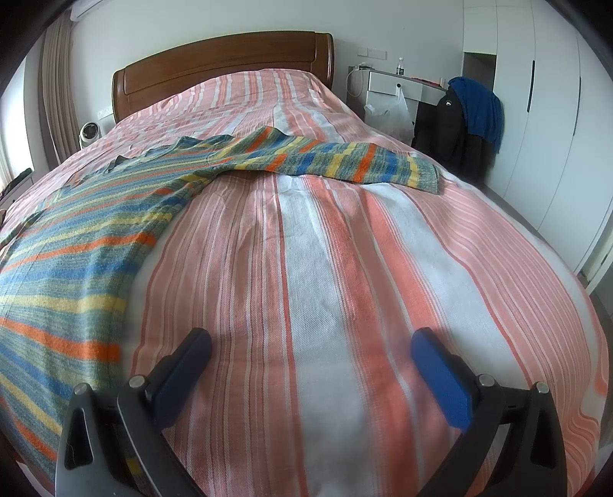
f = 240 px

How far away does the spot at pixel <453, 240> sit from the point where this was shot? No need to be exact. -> It's about 6 inches away.
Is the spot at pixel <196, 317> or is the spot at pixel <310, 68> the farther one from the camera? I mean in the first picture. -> I'd go with the spot at pixel <310, 68>.
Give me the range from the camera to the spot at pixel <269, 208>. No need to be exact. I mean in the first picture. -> Roughly 7 inches.
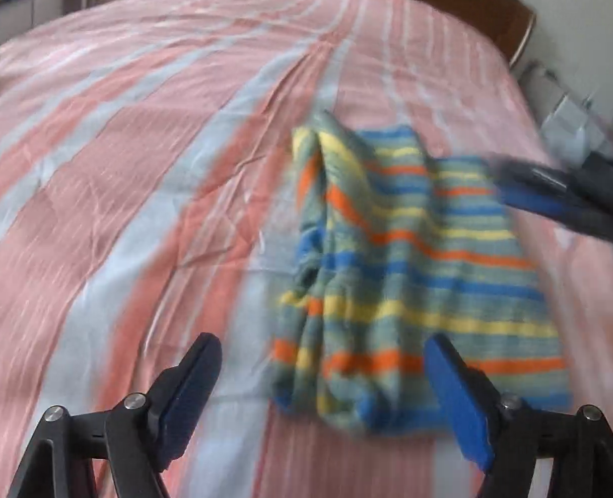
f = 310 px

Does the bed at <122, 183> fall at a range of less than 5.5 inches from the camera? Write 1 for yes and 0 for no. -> 0
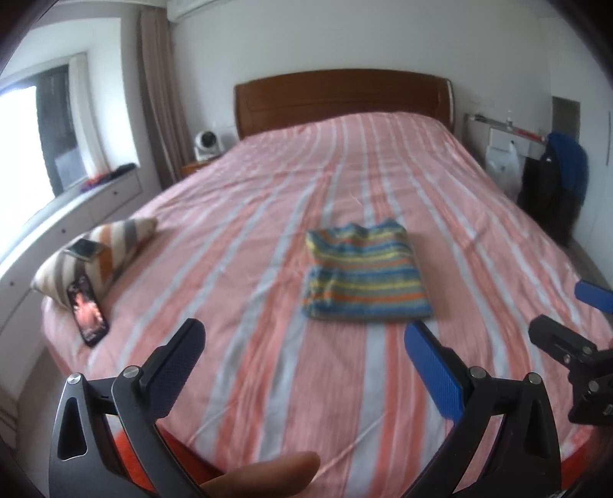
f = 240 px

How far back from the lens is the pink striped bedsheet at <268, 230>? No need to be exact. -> 22 inches, roughly.
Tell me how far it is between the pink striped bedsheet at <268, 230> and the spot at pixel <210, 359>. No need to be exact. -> About 13 inches.
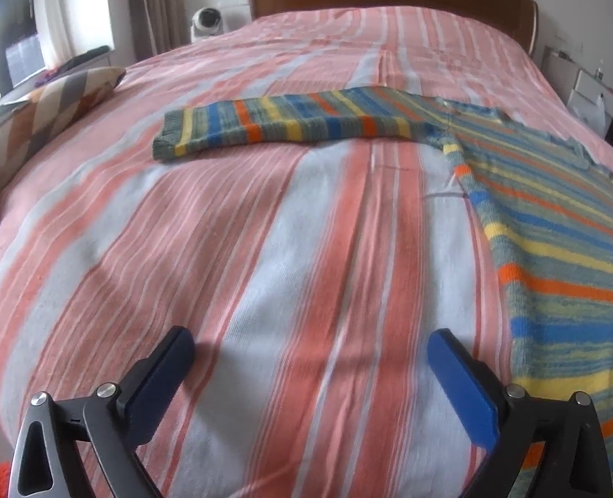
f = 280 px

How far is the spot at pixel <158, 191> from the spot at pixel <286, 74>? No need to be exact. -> My estimate is 11 inches.
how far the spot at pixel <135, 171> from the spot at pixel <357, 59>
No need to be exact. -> About 19 inches apart.
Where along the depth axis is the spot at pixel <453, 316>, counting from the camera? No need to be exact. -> Close to 4 inches.
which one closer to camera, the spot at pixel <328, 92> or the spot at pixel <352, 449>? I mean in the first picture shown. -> The closer one is the spot at pixel <352, 449>.
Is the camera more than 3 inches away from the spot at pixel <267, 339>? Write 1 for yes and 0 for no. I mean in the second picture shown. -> 1
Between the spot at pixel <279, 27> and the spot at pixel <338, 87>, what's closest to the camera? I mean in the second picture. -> The closer one is the spot at pixel <338, 87>.
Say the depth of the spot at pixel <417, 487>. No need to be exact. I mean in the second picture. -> About 5 inches.
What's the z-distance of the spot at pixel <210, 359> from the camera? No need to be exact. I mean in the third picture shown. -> It's roughly 11 inches from the lens.
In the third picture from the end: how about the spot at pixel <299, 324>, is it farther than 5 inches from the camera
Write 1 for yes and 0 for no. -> 1
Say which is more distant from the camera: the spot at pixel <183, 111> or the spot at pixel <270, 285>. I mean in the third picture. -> The spot at pixel <183, 111> is farther.
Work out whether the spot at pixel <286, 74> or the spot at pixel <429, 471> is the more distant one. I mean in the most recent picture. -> The more distant is the spot at pixel <286, 74>.
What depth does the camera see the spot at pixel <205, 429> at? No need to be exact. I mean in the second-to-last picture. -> 8 inches or so.
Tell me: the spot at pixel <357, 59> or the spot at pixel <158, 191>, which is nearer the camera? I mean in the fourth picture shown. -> Should be the spot at pixel <158, 191>.
